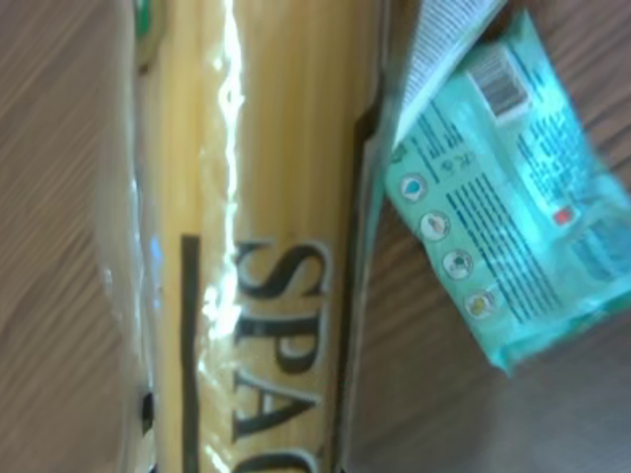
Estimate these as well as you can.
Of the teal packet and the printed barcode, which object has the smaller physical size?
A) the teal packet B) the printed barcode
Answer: B) the printed barcode
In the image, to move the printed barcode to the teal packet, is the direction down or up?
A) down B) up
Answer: A) down
